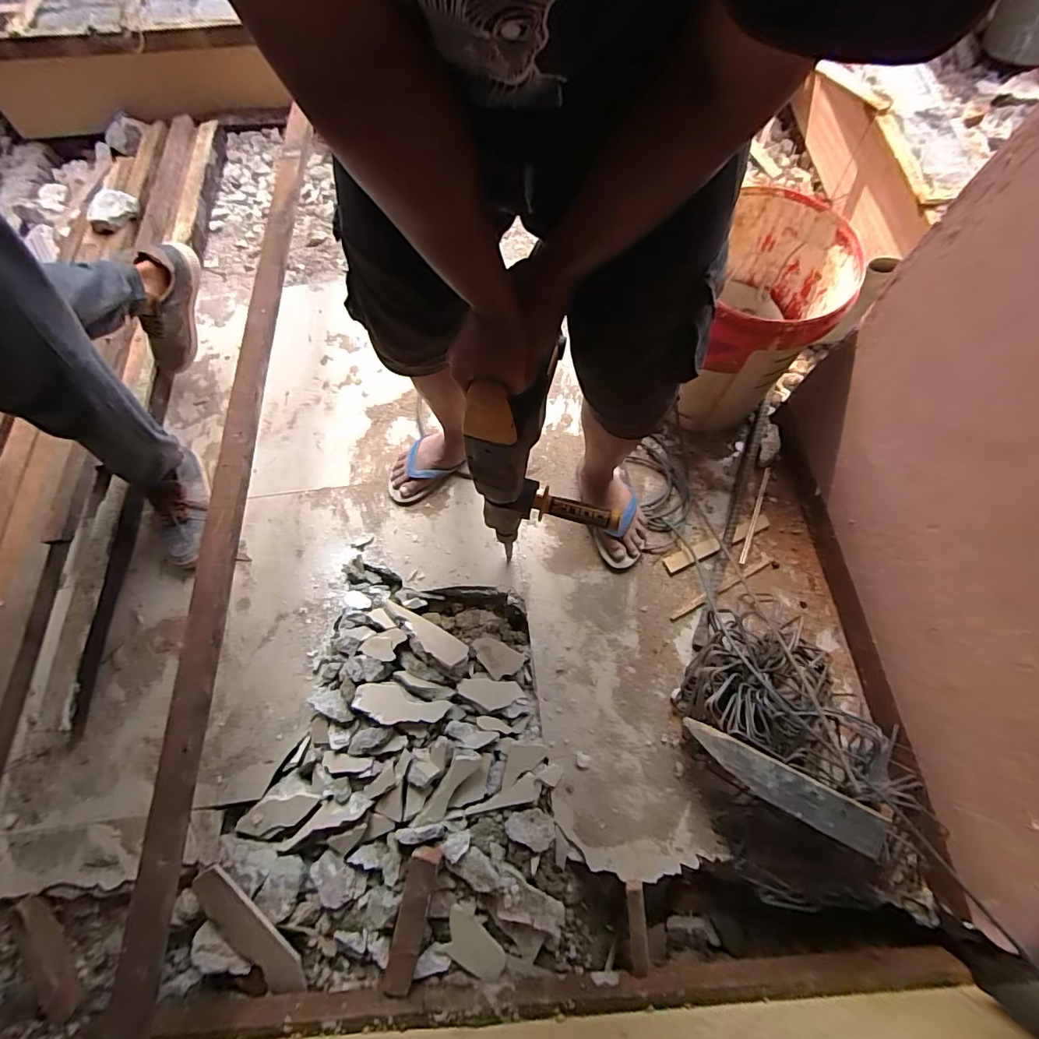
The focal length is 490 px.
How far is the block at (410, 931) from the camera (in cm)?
80.8
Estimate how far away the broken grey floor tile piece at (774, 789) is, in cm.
75.7
